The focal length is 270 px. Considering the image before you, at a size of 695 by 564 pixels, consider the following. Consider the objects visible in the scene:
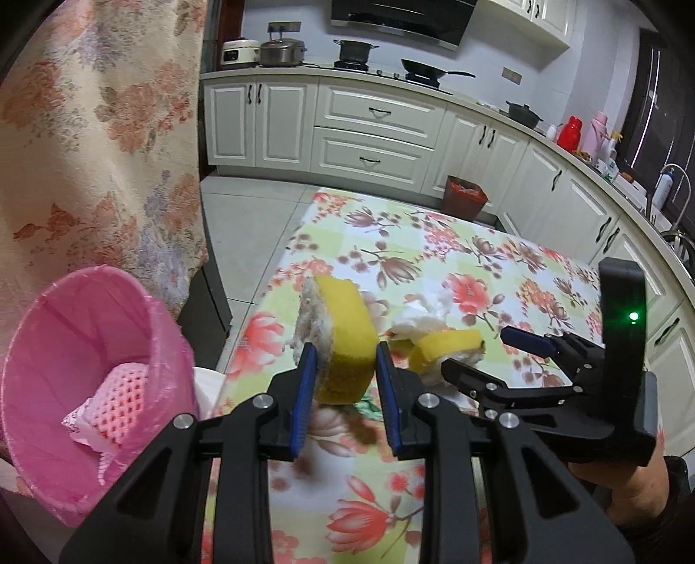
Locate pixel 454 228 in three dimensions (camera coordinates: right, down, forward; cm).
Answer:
(19.5, -10.3, 44.6)

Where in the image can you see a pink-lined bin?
(82, 377)

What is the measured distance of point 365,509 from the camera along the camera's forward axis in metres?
0.158

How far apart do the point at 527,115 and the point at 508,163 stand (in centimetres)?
39.3

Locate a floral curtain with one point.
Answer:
[95, 129]

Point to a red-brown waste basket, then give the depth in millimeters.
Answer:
[464,198], 1397 millimeters

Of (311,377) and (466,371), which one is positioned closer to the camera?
(311,377)

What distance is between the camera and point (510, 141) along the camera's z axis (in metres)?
1.254

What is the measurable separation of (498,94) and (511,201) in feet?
3.008

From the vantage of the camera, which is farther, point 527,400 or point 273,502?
point 273,502

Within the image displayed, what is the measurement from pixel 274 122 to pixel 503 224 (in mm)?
1629

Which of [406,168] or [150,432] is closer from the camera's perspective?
[150,432]

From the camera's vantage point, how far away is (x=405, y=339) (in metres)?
0.274

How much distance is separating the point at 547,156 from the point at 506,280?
52.87 inches

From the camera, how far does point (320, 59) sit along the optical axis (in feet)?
4.556

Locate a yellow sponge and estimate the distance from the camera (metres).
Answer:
(342, 334), 0.118 metres

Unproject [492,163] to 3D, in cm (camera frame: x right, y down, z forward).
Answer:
(93.5, -77.8, 139.3)

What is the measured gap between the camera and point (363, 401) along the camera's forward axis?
22.4cm

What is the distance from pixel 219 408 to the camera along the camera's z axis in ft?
0.652

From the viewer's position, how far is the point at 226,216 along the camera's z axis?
1380 millimetres

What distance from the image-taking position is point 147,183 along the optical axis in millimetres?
320
